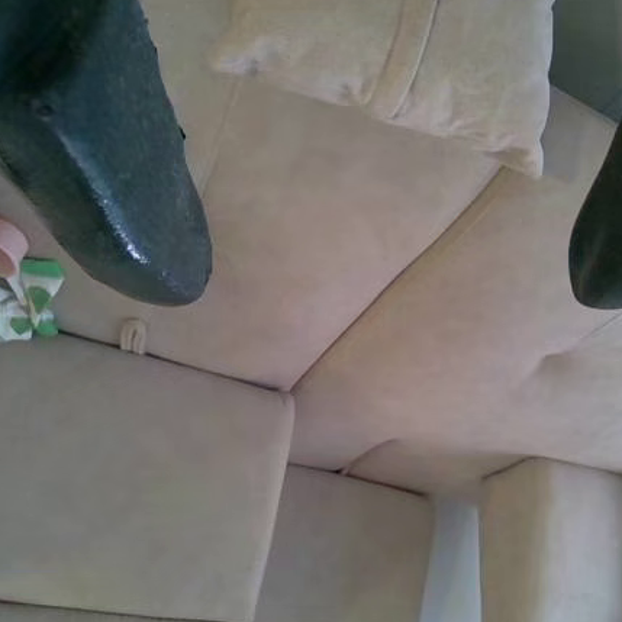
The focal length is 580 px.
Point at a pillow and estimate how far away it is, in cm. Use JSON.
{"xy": [447, 63], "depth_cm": 40.2}
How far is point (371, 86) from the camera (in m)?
0.41
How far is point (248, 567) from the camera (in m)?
0.94
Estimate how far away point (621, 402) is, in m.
0.98
